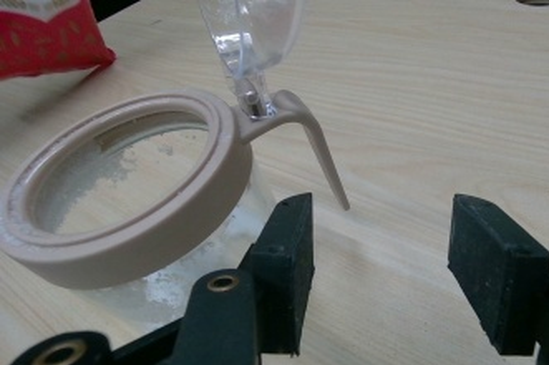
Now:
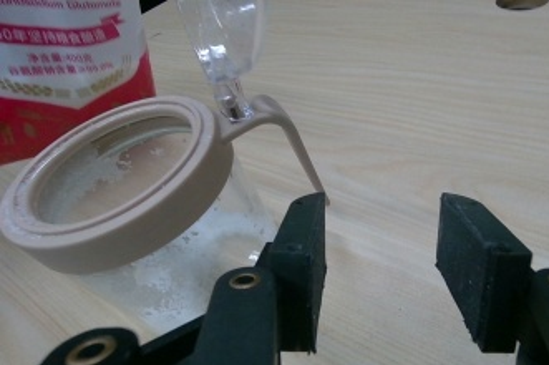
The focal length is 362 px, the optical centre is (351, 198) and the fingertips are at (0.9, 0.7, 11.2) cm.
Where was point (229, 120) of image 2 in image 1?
[250, 118]
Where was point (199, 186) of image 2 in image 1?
[219, 191]
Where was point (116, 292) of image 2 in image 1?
[123, 308]
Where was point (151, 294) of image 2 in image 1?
[161, 310]
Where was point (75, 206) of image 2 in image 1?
[77, 208]
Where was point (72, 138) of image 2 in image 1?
[73, 133]
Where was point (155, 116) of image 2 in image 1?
[164, 111]
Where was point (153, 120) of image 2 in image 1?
[162, 115]
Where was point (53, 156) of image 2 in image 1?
[53, 154]
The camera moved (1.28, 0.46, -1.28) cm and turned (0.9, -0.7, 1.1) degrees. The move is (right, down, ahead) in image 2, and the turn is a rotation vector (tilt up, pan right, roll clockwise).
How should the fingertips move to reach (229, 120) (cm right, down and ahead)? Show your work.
Same point in image 1: (250, 118)
Lens distortion: small
Corrected for the turn = (250, 118) rotated by (-0.9, 0.7, -1.1) degrees = (254, 126)
Shift in x = 254 - 229 = 25 px
Pixels from centre = 254 - 351 = -97 px
Depth = (focal length * move right - pixels from centre * move ahead) / shift = (362 * 1.28 - (-97) * (-1.28)) / 25 = (463.36 - 124.16) / 25 = 339.2 / 25 = 13.6 cm
Right of the camera = (x - centre x) * depth / focal length = (229 - 351) * 13.6 / 362 = -4.6 cm
Down from the camera = (y - centre y) * depth / focal length = (120 - 198) * 13.6 / 362 = -2.9 cm
From the fingertips = (right, down, depth) - fingertips = (-4.6, -2.9, 13.6) - (0.9, 0.7, 11.2) = (-5.5, -3.6, 2.4) cm
Between the fingers? no
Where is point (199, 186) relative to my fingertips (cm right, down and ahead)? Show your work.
Same point in image 1: (219, 191)
Lens distortion: small
Corrected for the turn = (219, 191) rotated by (-0.9, 0.7, -1.1) degrees = (224, 199)
Shift in x = 224 - 199 = 25 px
Pixels from centre = 224 - 351 = -127 px
Depth = (focal length * move right - pixels from centre * move ahead) / shift = (362 * 1.28 - (-127) * (-1.28)) / 25 = (463.36 - 162.56) / 25 = 300.8 / 25 = 12.0 cm
Right of the camera = (x - centre x) * depth / focal length = (199 - 351) * 12.0 / 362 = -5.0 cm
Down from the camera = (y - centre y) * depth / focal length = (186 - 198) * 12.0 / 362 = -0.4 cm
From the fingertips = (right, down, depth) - fingertips = (-5.0, -0.4, 12.0) - (0.9, 0.7, 11.2) = (-5.9, -1.1, 0.8) cm
Between the fingers? no
